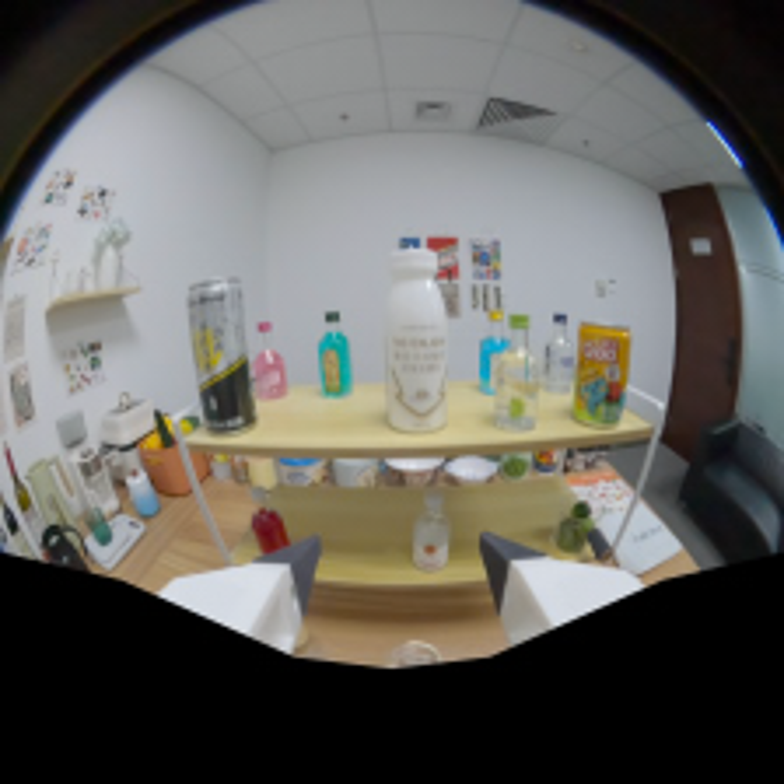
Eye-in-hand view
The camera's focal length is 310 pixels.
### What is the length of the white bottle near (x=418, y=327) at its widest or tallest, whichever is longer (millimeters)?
About 144 millimeters, I think.

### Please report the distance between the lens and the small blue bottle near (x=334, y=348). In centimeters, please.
About 34.7 centimeters from the camera.

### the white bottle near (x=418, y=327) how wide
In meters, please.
Around 0.047 meters, I'd say.

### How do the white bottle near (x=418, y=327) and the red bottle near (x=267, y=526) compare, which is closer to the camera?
Going with the white bottle.

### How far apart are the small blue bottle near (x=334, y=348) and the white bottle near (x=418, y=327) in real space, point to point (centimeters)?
Roughly 14.6 centimeters in a straight line.

